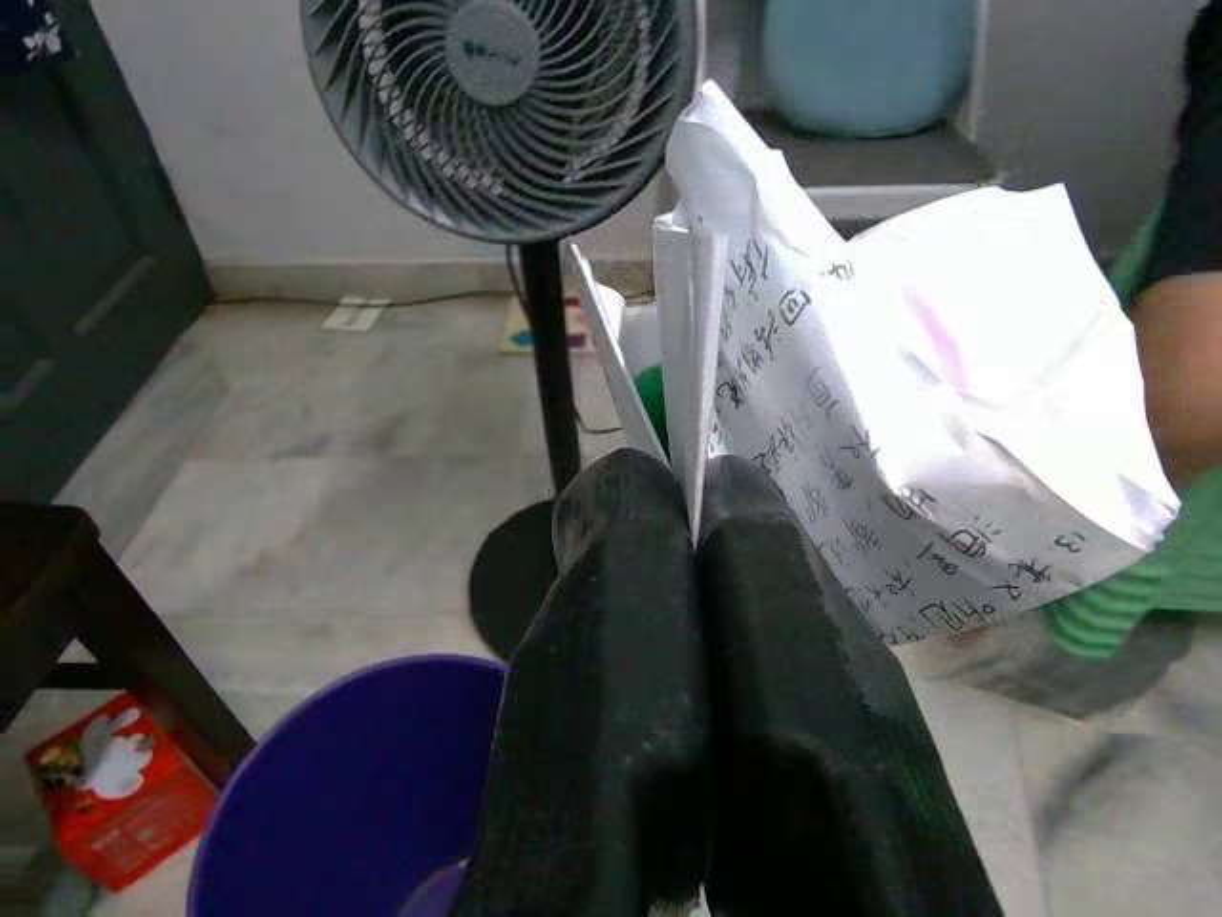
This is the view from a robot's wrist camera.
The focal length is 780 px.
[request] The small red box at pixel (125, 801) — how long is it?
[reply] 0.163 m
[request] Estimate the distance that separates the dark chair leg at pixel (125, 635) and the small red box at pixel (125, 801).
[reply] 0.231 m
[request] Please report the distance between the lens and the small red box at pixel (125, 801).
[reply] 0.743 m
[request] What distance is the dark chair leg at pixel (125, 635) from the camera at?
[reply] 0.625 m
